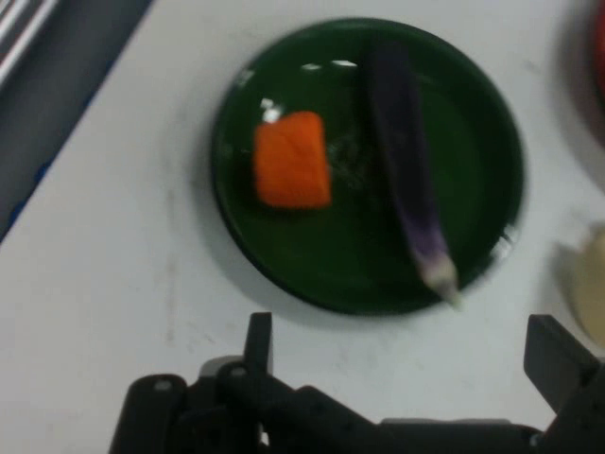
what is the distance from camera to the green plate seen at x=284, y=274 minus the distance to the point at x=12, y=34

around -62 mm

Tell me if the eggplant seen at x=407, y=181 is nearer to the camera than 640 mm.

yes

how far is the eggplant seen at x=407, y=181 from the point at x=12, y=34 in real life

around 317 mm

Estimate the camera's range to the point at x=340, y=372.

around 371 mm

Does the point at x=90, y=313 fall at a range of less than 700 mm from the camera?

yes

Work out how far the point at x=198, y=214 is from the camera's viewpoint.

around 399 mm

